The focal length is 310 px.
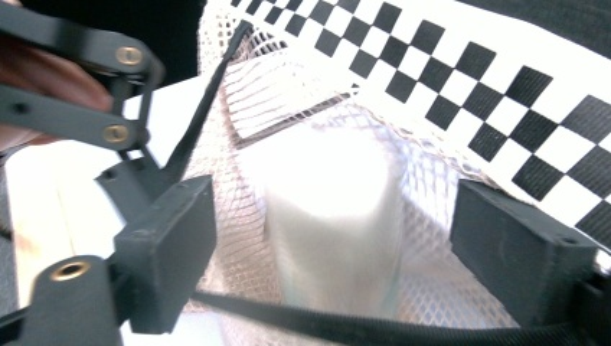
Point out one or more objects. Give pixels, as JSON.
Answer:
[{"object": "cream mesh bag", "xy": [434, 189]}, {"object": "black-and-white checkered band", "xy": [506, 80]}]

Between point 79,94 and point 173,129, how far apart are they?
33.6 centimetres

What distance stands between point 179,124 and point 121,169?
0.36 metres

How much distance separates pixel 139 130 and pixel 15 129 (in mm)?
37

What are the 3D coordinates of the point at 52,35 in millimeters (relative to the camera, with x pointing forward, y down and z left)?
(80, -35, 65)

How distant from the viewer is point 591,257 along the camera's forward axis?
5.4 cm

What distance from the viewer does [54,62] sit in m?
0.10

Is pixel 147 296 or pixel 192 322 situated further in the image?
pixel 192 322

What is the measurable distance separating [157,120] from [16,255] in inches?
8.48

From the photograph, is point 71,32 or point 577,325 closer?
point 577,325

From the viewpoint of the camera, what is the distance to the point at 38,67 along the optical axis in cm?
9.4

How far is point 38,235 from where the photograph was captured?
31.3cm

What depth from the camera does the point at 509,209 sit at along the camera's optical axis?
0.07m

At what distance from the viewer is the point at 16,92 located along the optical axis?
79 mm

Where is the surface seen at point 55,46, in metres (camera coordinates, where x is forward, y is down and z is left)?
(0.080, -0.033, 0.065)

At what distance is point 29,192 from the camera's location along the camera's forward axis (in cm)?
34.9

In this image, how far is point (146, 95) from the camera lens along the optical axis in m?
0.10

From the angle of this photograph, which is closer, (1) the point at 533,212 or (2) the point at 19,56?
(1) the point at 533,212
